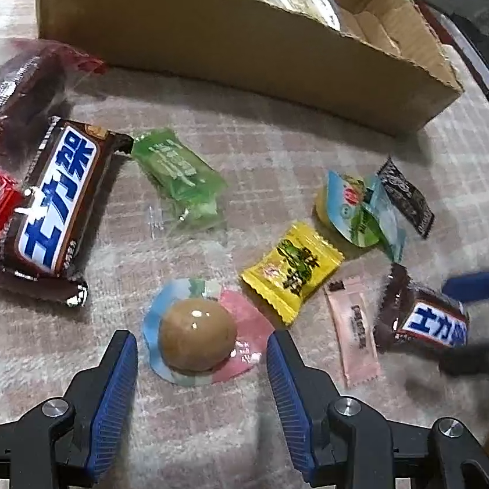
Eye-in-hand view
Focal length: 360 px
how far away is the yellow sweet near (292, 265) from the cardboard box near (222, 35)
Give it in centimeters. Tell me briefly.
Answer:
Close to 10.9 centimeters.
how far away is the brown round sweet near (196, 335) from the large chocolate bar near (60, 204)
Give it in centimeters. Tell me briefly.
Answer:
Close to 6.5 centimeters.
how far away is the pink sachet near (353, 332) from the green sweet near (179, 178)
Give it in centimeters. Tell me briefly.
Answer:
Close to 10.4 centimeters.
